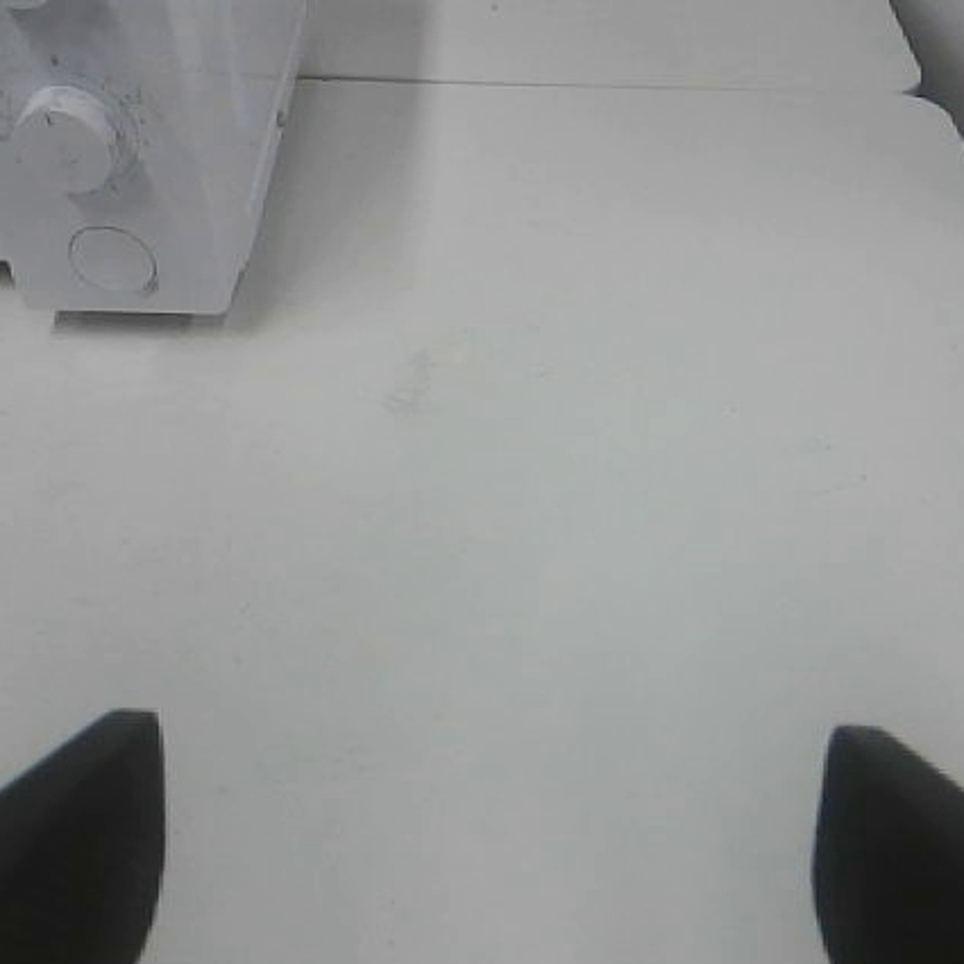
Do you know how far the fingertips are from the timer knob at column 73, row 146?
About 39.4 cm.

